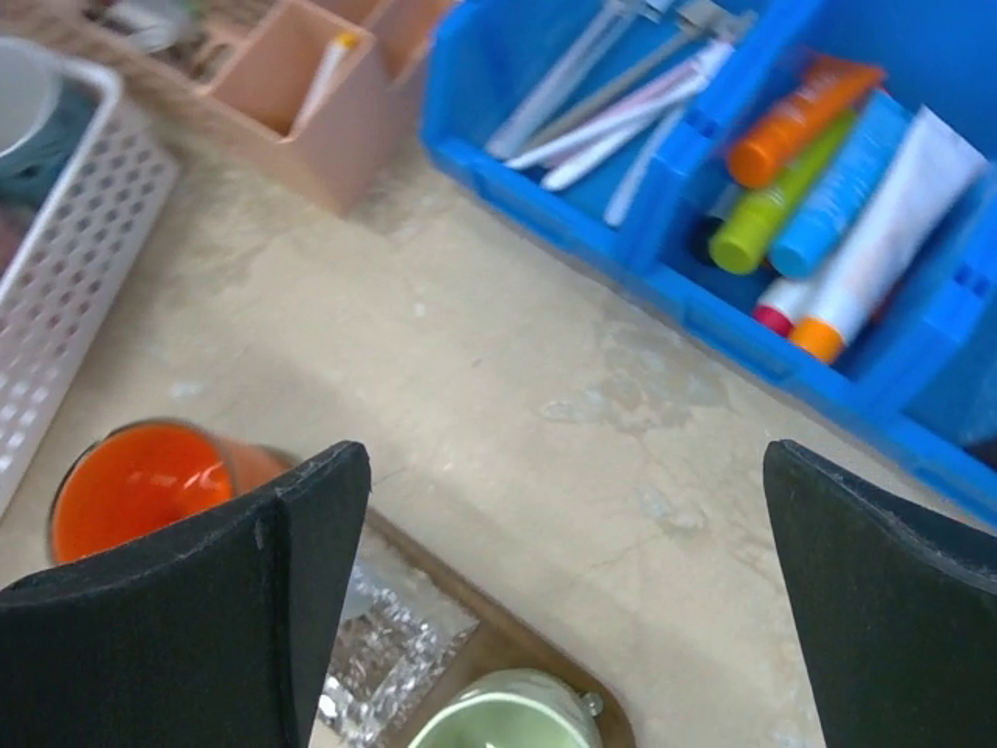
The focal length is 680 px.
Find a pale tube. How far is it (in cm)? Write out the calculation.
Pixel: (937, 164)
Edge pixels: (856, 223), (913, 258)
Apparent span = √((913 - 856)² + (258 - 223)²) = 67 px
Physical span ≈ 3.9 cm
Depth = focal length · physical span / apparent span = 680 · 3.9 / 67 = 39.6 cm
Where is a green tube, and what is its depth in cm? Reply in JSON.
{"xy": [764, 211], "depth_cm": 38.9}
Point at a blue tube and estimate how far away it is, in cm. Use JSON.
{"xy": [832, 206], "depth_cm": 39.1}
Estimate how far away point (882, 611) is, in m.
0.094
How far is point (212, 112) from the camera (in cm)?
39.9
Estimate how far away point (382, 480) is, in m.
0.417
